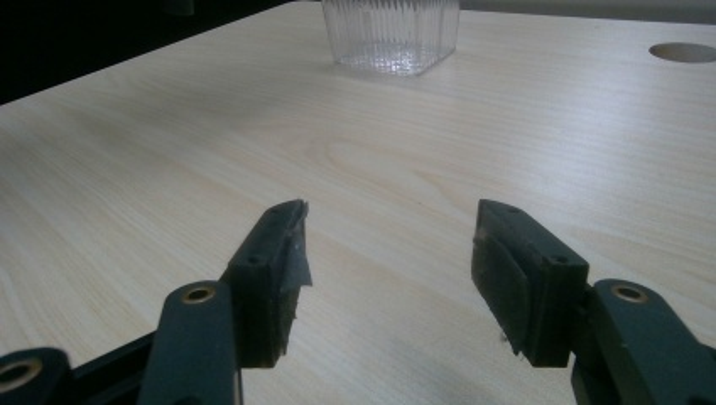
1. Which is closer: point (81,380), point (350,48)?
Point (81,380)
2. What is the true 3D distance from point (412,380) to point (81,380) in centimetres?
Around 10.4 cm
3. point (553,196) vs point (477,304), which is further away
Point (553,196)
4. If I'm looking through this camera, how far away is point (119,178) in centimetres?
Around 25.5 cm
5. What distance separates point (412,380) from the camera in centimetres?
Around 13.1 cm
